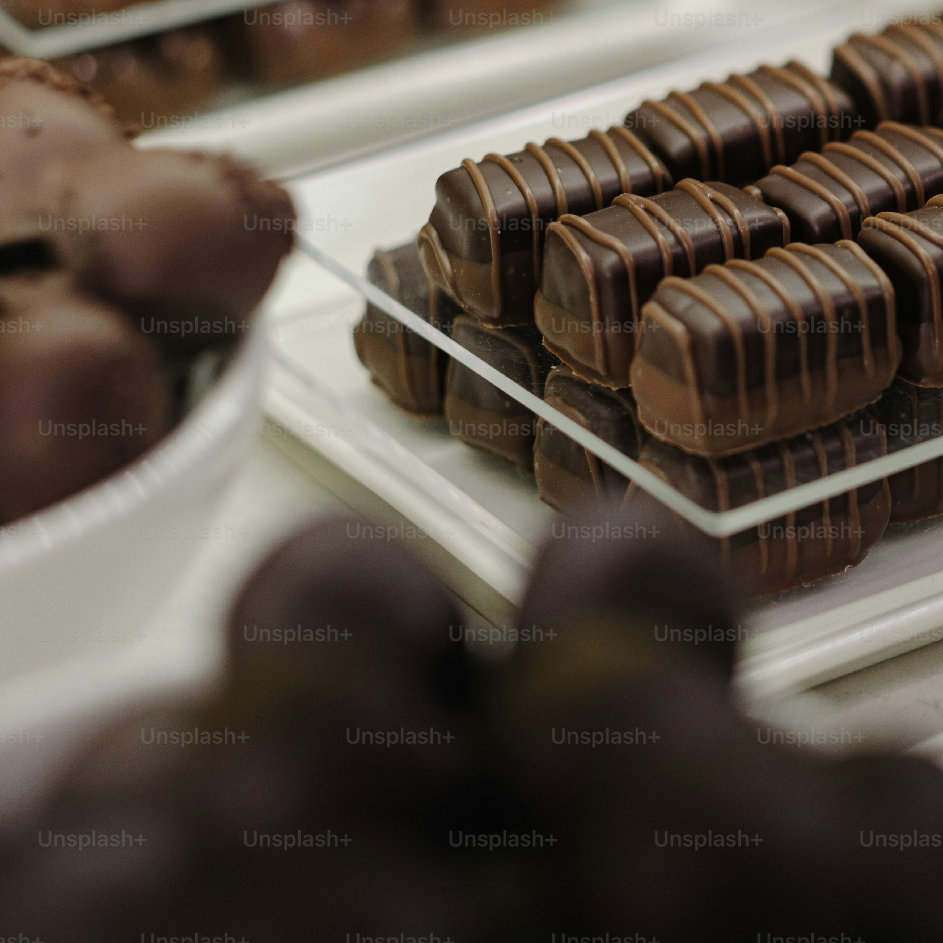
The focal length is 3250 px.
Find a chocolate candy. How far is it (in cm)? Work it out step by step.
Position in the image: (765, 348)
Edge pixels: (633, 396), (896, 299)
Apparent size = √((896 - 633)² + (396 - 299)²) = 280 px
Actual size ≈ 3.3 cm
Depth = focal length × actual size / apparent size = 3250 × 3.3 / 280 = 38.3 cm
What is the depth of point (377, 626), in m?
0.29
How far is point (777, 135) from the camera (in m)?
0.42
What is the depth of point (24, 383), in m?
0.32
